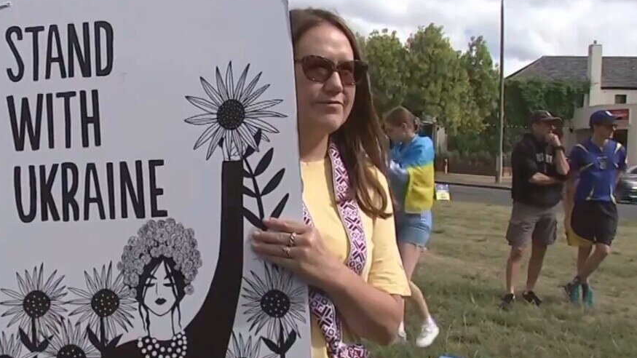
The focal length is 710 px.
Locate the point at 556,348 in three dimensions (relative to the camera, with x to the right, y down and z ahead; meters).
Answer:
(1.53, 1.09, 4.72)

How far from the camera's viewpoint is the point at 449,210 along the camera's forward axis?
14941 millimetres

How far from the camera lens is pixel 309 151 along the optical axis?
157 centimetres

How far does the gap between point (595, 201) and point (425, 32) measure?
113ft

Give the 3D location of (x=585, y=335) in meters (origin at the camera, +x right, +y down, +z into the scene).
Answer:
(1.85, 1.08, 5.10)

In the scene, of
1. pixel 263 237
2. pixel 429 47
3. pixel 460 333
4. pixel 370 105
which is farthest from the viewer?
pixel 429 47

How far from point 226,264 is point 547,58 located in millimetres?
54573

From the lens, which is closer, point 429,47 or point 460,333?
point 460,333

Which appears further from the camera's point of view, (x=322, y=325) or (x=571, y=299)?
(x=571, y=299)

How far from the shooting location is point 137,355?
4.68ft

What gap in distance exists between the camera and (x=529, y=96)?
4584cm

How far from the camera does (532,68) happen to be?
50.9m

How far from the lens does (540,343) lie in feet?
15.8

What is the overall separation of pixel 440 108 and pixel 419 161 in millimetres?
34823

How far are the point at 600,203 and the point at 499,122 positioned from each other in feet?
72.6

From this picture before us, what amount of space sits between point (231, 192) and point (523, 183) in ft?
15.8

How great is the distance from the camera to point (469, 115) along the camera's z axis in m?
41.8

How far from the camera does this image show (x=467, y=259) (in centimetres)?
840

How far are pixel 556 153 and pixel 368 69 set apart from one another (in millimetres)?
4655

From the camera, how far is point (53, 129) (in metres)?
1.44

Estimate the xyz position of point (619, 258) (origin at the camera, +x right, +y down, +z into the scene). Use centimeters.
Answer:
(373, 99, 915)

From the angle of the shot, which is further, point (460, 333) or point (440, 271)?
point (440, 271)

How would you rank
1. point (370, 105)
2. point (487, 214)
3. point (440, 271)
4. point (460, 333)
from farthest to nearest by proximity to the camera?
point (487, 214), point (440, 271), point (460, 333), point (370, 105)
